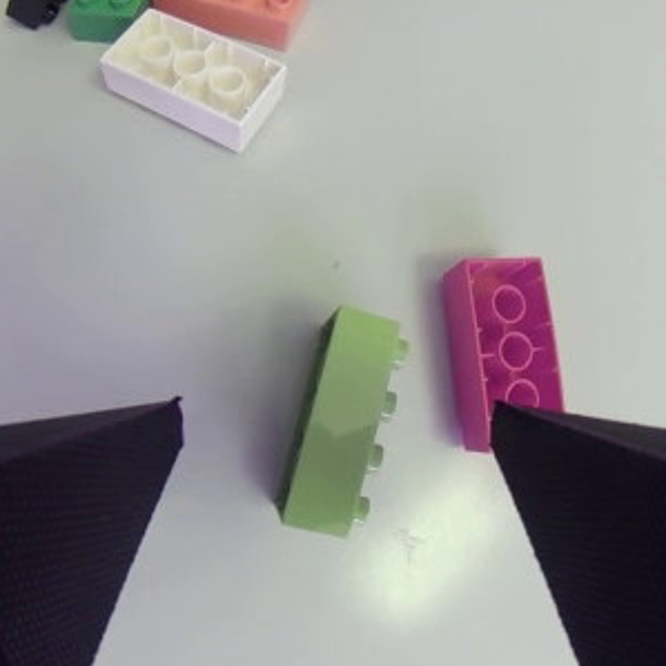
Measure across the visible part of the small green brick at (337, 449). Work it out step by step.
Physical size ≈ 6.2 cm
Endpoints: (317, 530), (372, 314)
Size in the image = sqrt((372 - 317)^2 + (530 - 314)^2) = 223 px
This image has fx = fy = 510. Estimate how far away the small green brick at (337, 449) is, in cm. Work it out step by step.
Distance from the camera = focal length * physical size / size in the image = 510 * 6.2 / 223 = 14.2 cm
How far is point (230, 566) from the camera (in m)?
0.14
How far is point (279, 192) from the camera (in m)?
0.18
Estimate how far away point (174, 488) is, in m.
0.15
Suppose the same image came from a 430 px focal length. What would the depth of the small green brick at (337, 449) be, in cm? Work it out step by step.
Distance from the camera = focal length * physical size / size in the image = 430 * 6.2 / 223 = 12.0 cm
